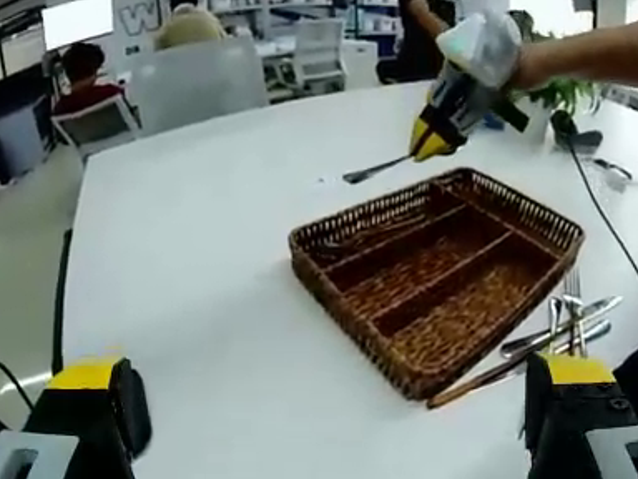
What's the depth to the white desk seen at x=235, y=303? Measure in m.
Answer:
Roughly 0.41 metres from the viewpoint.
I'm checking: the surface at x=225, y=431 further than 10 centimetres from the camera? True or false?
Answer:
True
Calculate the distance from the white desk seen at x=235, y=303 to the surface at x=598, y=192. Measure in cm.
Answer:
Around 75 centimetres.
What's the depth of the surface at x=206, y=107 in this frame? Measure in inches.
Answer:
Around 42 inches.
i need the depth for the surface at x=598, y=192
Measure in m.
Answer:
I'd say 0.58 metres.
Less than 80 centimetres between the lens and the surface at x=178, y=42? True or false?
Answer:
False
